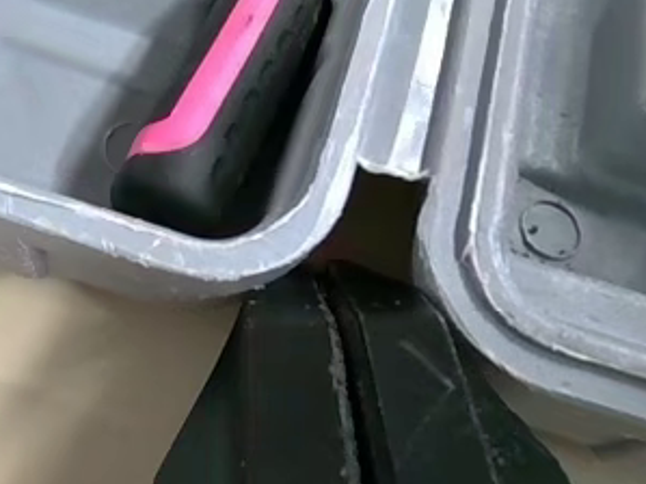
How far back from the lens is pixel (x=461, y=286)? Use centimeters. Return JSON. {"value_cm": 7.7}
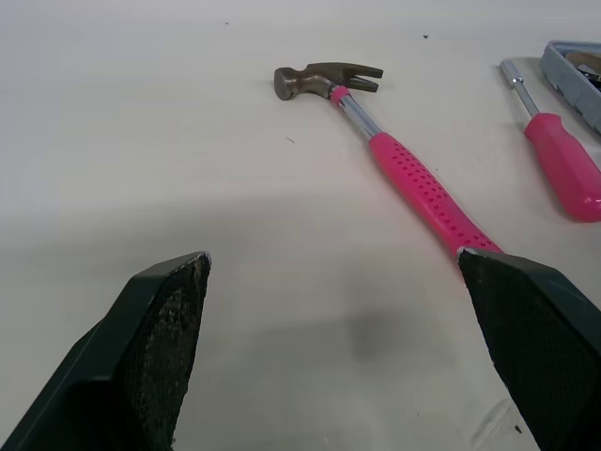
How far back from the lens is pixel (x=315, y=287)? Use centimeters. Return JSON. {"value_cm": 14.2}
